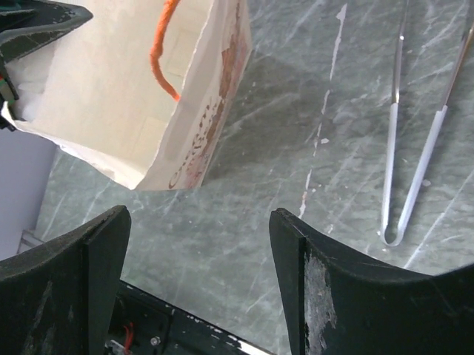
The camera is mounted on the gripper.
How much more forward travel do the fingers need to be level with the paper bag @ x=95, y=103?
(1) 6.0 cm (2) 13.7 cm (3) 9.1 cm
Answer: (2)
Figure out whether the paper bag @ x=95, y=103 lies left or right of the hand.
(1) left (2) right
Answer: (1)
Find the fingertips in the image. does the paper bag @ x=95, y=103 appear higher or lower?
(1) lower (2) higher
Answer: (2)
